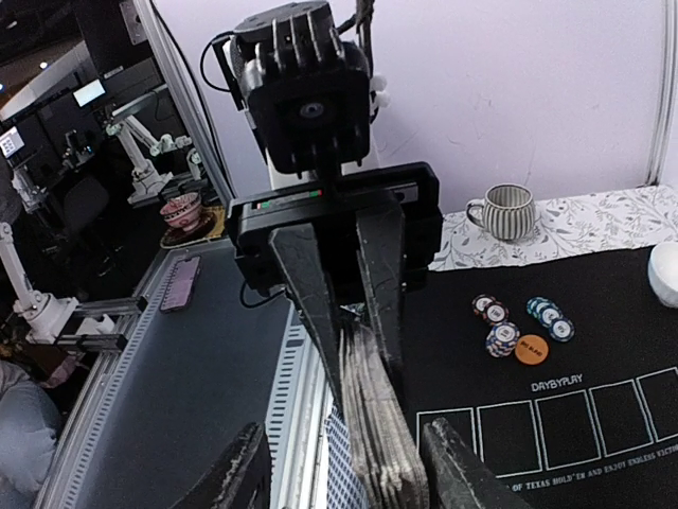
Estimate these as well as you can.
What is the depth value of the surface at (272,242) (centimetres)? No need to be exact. It's roughly 15 cm from the lens.
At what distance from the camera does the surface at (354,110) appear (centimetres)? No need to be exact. About 11 cm from the camera.
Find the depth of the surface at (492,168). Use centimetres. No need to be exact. I'd say 71 cm.
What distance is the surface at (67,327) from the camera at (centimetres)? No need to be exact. Depth: 75 cm.
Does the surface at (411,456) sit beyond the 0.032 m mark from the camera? yes
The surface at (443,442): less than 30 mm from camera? no
